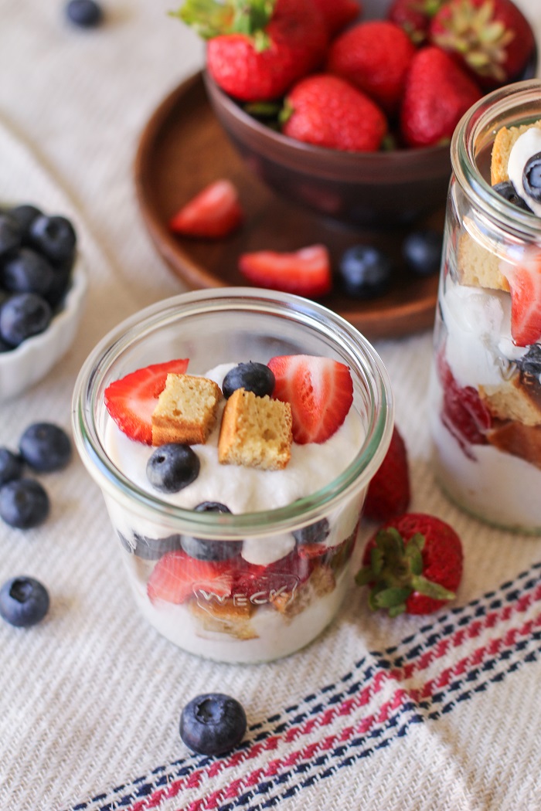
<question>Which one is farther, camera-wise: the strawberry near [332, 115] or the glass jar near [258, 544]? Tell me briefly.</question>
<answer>I think the strawberry.</answer>
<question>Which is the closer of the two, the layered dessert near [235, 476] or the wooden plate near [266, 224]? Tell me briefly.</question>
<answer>the layered dessert</answer>
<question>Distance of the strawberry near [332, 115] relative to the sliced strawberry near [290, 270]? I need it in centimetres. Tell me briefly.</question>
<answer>That's roughly 5.7 centimeters.</answer>
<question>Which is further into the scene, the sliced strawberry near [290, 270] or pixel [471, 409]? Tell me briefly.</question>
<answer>The sliced strawberry near [290, 270] sits farther back.</answer>
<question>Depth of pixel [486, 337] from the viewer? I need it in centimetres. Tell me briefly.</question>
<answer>Estimated at 37.1 centimeters.</answer>
